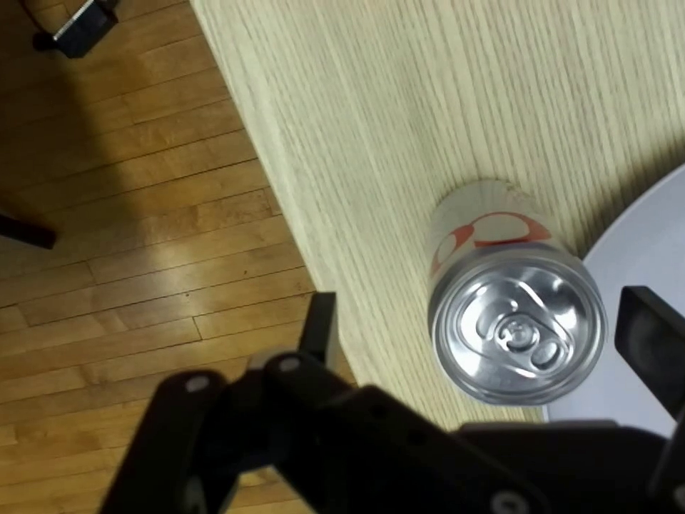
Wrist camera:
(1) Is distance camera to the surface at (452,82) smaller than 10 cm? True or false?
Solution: false
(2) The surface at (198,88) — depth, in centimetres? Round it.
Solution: 103 cm
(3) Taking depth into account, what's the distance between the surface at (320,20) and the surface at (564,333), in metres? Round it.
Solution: 0.17 m
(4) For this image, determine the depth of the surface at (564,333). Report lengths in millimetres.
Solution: 154 mm
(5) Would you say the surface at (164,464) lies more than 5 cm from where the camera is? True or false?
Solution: true
